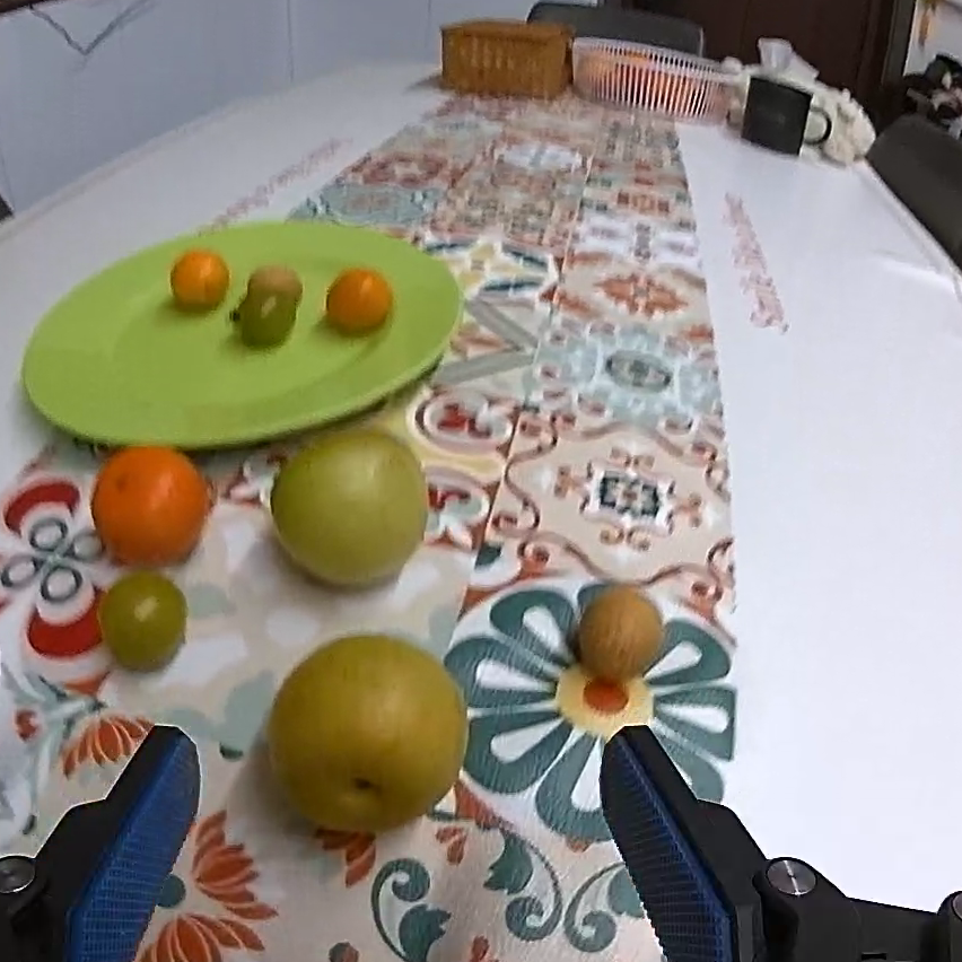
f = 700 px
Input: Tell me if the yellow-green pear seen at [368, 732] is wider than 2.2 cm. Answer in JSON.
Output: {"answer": true}
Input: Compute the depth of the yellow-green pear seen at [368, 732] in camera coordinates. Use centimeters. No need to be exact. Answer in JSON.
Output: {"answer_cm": 15}
